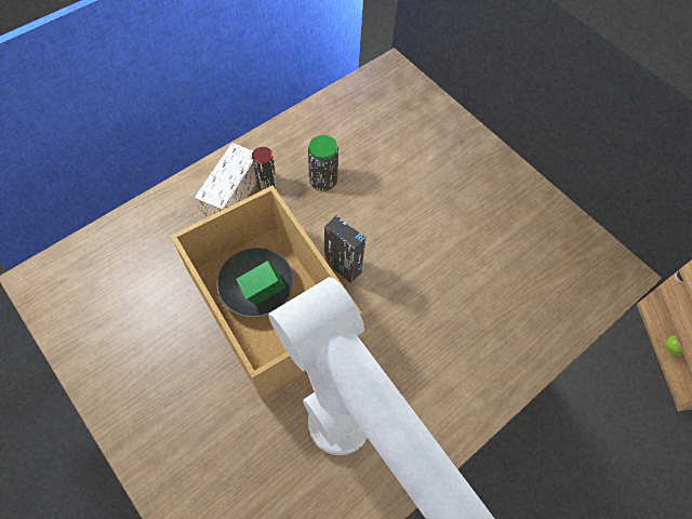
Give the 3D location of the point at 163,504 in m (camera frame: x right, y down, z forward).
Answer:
(-0.374, 0.503, 1.167)

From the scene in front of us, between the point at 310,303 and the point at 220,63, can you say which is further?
the point at 220,63

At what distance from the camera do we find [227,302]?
4.415ft

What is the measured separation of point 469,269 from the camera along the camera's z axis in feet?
4.729

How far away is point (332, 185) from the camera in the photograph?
1.524 m

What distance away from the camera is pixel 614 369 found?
7.398 ft

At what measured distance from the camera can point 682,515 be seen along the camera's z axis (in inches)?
79.29

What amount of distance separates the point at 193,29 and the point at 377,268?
2.559 feet

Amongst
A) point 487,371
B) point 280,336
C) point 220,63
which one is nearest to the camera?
point 280,336

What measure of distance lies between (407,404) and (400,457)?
78 mm

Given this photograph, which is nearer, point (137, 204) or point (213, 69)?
point (137, 204)

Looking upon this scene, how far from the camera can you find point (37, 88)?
1301 mm

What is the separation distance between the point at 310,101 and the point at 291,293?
62.7cm

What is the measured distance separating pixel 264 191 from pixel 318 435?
56.0 cm

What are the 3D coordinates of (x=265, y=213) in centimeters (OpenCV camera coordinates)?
(-19.8, -11.3, 139.5)

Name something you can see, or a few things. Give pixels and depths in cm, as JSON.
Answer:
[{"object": "box", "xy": [227, 182], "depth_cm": 143.0}, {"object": "bowl", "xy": [243, 265], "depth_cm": 140.7}, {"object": "can", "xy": [264, 168], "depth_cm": 143.0}, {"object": "block", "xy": [261, 282], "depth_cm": 130.3}]

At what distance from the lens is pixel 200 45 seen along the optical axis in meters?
1.523

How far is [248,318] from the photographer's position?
1.357 m
